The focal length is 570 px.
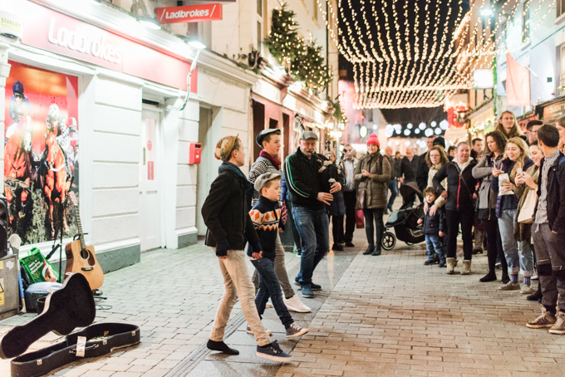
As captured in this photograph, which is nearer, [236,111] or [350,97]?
[236,111]

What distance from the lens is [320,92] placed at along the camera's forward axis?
25.7 meters

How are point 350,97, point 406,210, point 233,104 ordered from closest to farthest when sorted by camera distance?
point 406,210, point 233,104, point 350,97

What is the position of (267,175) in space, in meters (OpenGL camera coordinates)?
(-0.15, 0.12, -5.36)

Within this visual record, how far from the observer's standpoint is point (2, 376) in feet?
14.2

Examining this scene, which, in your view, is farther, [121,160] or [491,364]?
[121,160]

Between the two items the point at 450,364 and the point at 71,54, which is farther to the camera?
the point at 71,54

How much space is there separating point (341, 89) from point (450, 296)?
3235cm

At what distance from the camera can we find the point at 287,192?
26.4ft

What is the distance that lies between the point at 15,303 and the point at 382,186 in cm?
662

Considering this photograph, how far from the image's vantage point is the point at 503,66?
2543cm

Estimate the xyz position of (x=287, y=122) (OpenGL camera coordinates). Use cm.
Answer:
(16, 233, -1990)

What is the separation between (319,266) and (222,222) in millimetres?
4753

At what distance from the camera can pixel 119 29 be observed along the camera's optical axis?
8818mm

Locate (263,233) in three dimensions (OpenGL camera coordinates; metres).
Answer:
(-0.18, -0.43, -5.40)

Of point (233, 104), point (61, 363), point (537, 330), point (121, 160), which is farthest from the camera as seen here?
point (233, 104)

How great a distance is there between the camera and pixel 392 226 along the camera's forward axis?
1114 cm

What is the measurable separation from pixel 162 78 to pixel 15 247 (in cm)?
491

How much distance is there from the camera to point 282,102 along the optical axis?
61.3 ft

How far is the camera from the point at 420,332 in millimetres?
5534

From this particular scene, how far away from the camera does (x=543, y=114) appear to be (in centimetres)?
1944

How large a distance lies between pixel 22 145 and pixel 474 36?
96.6 feet

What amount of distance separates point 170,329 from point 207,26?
852 cm
